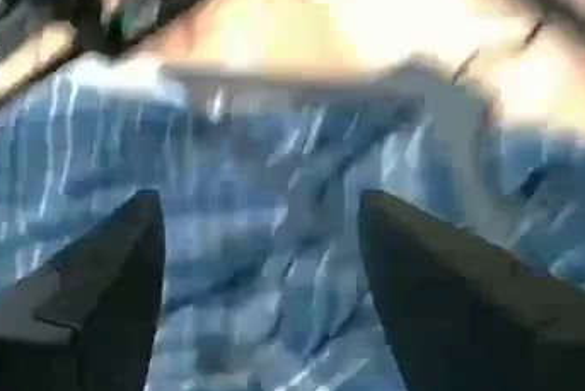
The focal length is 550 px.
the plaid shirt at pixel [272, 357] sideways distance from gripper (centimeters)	right 2.6
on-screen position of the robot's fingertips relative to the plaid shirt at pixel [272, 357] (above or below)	above
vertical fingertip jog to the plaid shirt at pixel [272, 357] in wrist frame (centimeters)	down 20.8
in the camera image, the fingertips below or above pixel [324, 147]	below
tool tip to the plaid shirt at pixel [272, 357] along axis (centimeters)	17.7
